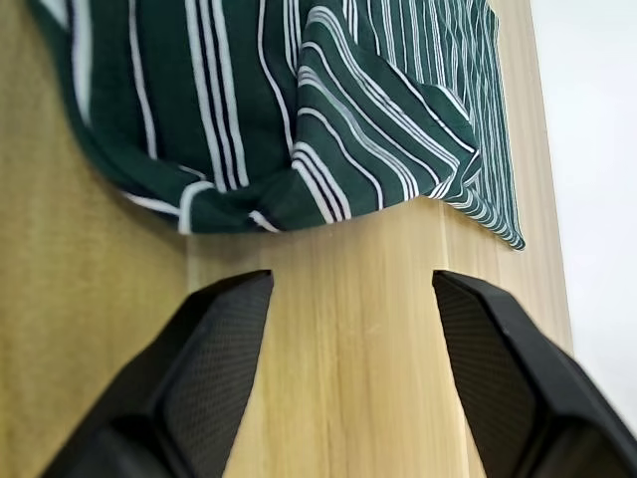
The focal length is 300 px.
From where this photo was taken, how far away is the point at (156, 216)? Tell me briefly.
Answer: Somewhere near 9.8 cm.
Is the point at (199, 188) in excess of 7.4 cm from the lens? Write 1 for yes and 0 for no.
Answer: 1
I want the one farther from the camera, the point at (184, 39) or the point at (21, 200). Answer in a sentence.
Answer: The point at (184, 39) is deeper.
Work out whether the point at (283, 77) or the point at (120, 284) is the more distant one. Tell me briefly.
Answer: The point at (283, 77), by depth.
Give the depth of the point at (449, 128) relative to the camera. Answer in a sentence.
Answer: It's 21.1 cm away.
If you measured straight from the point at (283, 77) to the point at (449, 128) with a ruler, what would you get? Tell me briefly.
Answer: 13.9 cm
